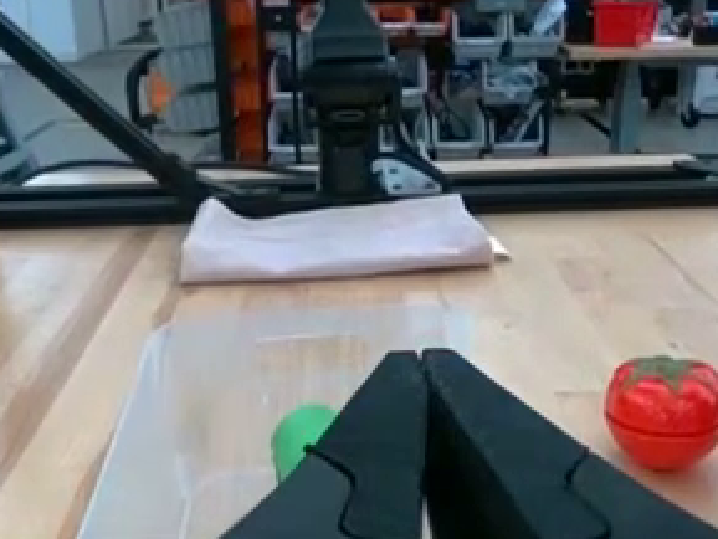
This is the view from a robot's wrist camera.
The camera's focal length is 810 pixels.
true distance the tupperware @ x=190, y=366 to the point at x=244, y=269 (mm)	121
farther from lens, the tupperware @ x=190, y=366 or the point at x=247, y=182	point at x=247, y=182
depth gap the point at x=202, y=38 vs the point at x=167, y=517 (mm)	2044
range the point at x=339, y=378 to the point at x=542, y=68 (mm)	1755
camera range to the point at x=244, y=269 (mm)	588
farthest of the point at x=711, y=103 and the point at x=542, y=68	point at x=711, y=103
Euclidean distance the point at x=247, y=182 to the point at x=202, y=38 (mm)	1797
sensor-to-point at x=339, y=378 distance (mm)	465
